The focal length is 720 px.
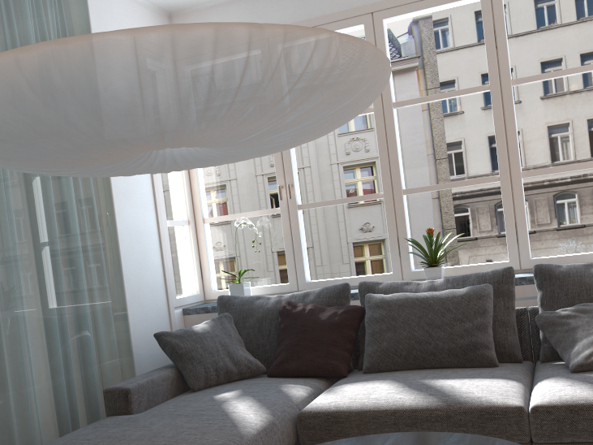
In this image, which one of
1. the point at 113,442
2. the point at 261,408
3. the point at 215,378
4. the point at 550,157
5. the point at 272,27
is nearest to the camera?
the point at 272,27

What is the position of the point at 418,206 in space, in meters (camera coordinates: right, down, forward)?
(10.07, -1.26, 59.86)

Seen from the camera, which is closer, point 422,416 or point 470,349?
point 422,416

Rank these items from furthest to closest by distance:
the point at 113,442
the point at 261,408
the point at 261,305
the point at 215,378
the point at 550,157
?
1. the point at 550,157
2. the point at 261,305
3. the point at 215,378
4. the point at 261,408
5. the point at 113,442

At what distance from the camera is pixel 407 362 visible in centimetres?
353

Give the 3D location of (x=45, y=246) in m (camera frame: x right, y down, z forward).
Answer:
(-1.22, 0.12, 3.44)

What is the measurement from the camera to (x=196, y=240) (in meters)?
4.90

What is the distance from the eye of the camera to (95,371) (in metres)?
3.66

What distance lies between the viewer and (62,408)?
3374 mm

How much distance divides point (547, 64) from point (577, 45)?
95.5 inches

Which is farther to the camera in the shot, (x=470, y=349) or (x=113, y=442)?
(x=470, y=349)

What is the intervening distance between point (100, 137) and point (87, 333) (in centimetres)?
200

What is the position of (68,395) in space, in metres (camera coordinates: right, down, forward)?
(-1.12, 0.85, 3.43)

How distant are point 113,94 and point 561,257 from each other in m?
3.14

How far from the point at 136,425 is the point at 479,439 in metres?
1.50

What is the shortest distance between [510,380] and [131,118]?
6.88ft

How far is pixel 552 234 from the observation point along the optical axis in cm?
5569

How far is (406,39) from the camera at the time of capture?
5992 centimetres

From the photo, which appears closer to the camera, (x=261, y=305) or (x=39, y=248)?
(x=39, y=248)

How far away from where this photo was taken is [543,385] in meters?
2.99

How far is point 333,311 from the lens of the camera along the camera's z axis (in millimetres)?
3829

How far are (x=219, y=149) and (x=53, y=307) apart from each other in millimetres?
1577

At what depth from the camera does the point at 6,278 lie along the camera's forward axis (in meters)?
3.15
